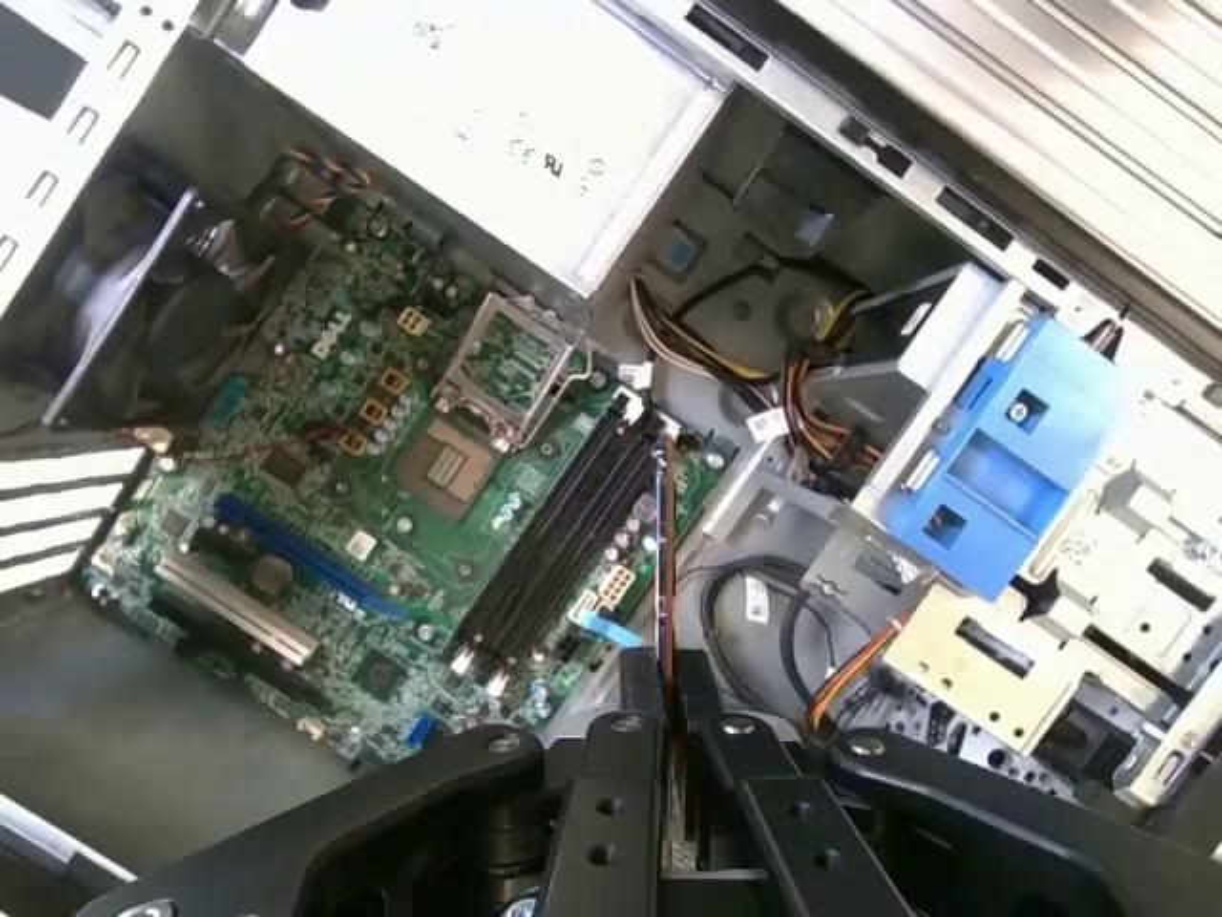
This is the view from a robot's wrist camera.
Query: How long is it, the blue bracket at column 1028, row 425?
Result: about 0.080 meters
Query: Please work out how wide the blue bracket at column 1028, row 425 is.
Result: about 0.045 meters
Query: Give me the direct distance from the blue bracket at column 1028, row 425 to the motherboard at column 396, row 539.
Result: about 0.287 meters
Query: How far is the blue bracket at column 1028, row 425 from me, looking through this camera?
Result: about 0.234 meters
